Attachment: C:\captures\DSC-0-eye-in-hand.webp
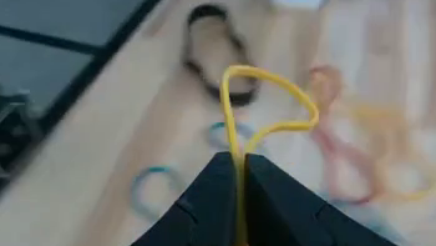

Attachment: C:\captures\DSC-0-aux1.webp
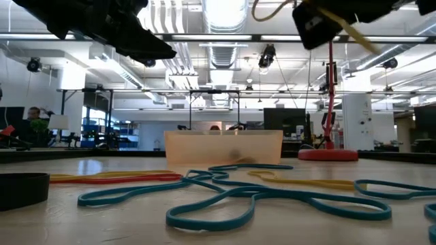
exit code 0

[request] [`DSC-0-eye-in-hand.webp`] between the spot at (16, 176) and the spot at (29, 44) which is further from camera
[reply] The spot at (29, 44)
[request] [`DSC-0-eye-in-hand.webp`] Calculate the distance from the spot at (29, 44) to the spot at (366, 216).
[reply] 181.2 centimeters
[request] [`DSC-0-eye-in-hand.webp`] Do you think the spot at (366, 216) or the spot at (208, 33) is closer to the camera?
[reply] The spot at (366, 216)
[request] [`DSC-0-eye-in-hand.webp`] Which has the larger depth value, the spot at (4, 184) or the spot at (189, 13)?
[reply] The spot at (189, 13)
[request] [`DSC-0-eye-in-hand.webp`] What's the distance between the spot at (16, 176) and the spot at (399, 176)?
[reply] 28.5 centimeters
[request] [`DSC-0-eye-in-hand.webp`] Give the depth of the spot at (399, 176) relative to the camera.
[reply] 30.6 centimeters
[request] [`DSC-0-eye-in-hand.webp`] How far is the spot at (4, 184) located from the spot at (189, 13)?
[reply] 26.6 centimeters
